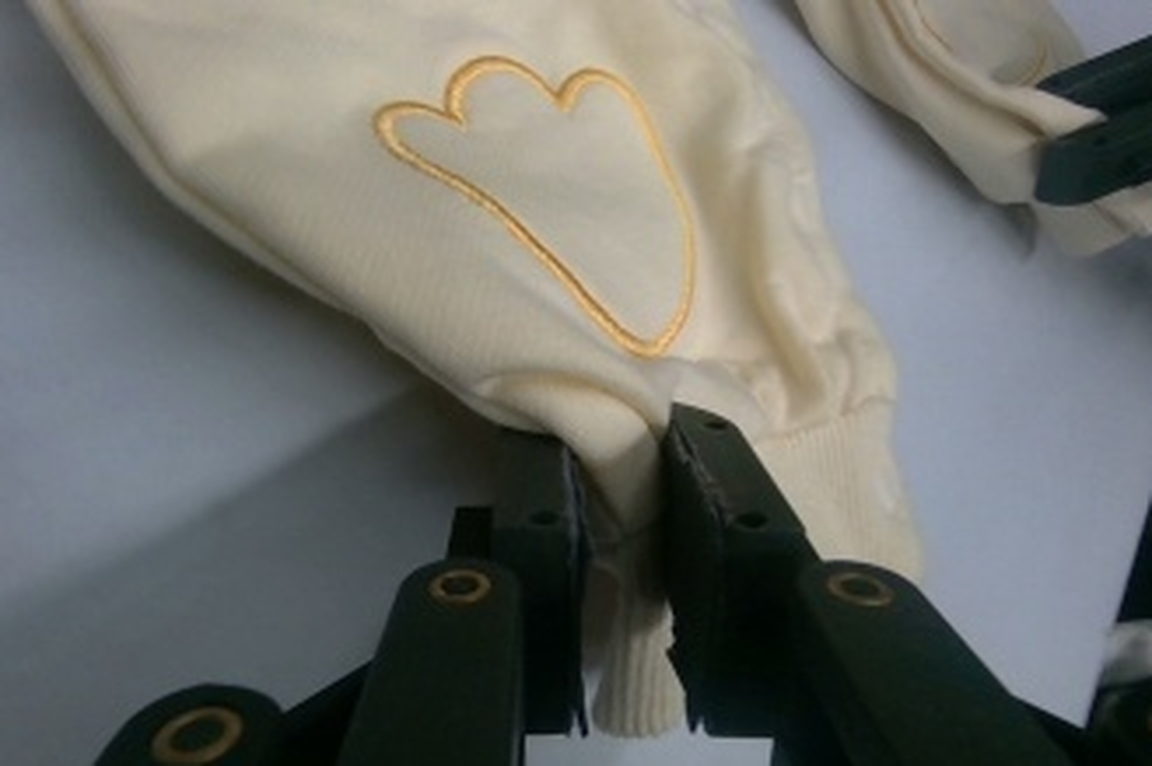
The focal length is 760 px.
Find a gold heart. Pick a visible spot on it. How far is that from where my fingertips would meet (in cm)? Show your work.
Where the fingertips would meet: at (611, 470), depth ≈ 11.4 cm
Gold heart: at (488, 64), depth ≈ 11.8 cm
Ahead = object depth - fingertip depth = 11.8 - 11.4 = 0.4 cm
Right of the fingertips ≈ -1.9 cm
Down from the fingertips ≈ -6.3 cm
Distance = √(ahead² + right² + down²) = √(0.4² + (-1.9)² + (-6.3)²) = 6.6 cm
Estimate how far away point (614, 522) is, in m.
0.10
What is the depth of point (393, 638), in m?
0.06
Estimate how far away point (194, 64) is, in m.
0.08
